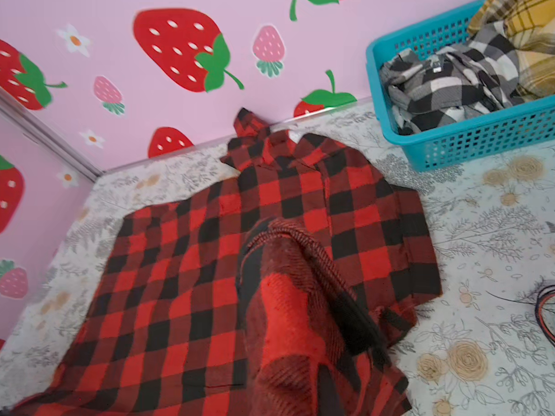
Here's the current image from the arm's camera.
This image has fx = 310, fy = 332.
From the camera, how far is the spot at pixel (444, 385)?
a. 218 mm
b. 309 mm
b
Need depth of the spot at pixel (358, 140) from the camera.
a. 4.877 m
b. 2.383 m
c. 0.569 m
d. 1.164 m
c
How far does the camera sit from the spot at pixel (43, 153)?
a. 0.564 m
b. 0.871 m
b
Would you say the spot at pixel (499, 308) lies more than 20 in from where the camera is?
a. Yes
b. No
b
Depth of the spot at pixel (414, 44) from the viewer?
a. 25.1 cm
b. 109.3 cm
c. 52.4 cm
c
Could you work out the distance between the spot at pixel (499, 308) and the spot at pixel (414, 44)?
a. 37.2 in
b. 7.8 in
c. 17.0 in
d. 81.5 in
c
